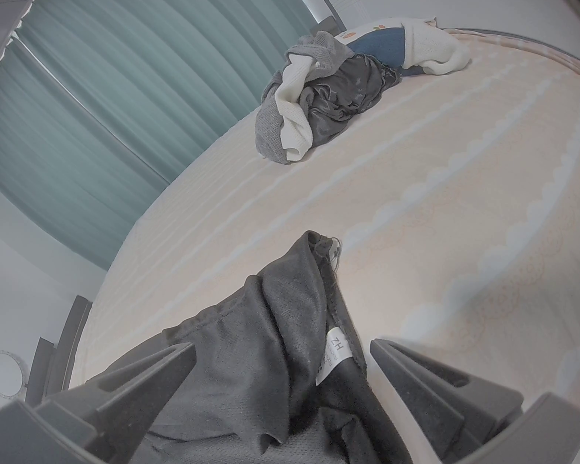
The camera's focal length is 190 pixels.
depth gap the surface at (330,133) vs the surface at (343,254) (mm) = 114
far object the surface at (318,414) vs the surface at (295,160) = surface at (295,160)
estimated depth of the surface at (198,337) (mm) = 144
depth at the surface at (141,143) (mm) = 1216
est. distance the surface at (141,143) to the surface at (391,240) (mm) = 1807
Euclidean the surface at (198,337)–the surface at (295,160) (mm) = 244
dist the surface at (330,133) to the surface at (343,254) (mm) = 193
